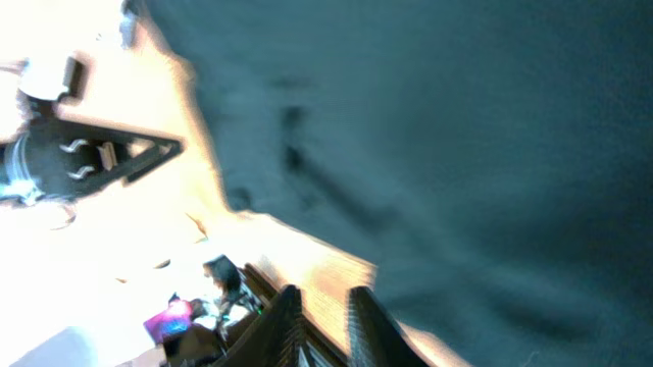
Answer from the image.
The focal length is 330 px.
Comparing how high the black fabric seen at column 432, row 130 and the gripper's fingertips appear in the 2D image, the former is higher.
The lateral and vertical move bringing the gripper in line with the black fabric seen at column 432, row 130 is 43 mm right and 35 mm up.
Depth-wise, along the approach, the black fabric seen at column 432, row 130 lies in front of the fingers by 56 mm.
